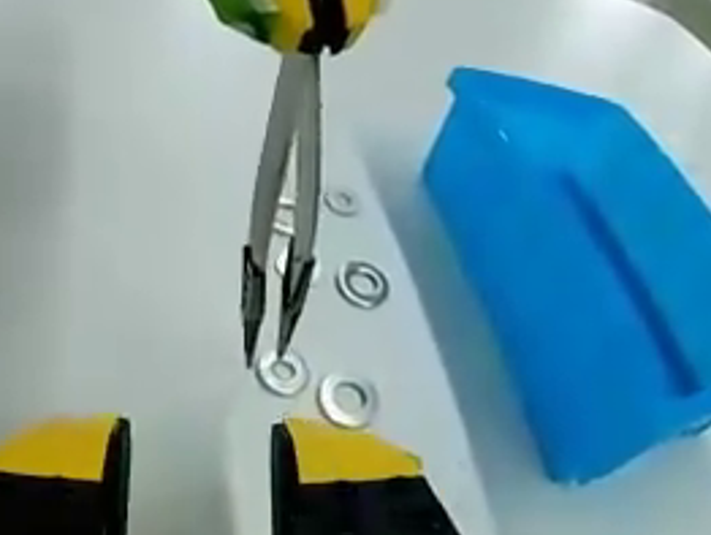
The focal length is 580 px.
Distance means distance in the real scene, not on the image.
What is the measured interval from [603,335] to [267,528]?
10.9cm

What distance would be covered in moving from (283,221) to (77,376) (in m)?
0.097

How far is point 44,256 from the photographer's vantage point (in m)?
0.161

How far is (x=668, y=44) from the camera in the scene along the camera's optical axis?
2.359ft

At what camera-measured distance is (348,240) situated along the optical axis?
0.713 feet

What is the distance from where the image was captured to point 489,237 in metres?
0.216

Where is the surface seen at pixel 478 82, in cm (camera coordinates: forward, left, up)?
(23.4, -5.6, 7.6)

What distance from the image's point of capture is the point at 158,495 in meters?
0.131

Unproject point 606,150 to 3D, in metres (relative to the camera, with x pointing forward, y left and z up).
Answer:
(0.285, -0.138, 0.055)

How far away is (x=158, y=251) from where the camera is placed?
18.1cm

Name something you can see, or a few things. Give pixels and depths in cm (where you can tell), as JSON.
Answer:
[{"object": "washer", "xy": [283, 370], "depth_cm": 17.0}, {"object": "tweezers", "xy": [283, 194]}]

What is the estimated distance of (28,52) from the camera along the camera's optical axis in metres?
0.224

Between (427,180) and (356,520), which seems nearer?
(356,520)

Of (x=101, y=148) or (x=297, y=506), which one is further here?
(x=101, y=148)

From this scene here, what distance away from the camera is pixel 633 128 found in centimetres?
27.1

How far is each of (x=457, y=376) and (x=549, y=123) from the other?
5.61 inches

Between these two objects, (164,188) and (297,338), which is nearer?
(297,338)

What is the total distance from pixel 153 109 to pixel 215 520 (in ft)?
0.562
